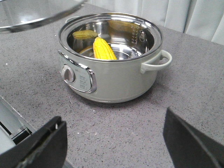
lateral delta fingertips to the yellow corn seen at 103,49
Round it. Close to 2 cm left.
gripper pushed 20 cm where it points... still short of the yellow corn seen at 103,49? yes
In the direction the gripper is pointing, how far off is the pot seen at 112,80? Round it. Around 22 cm to go.
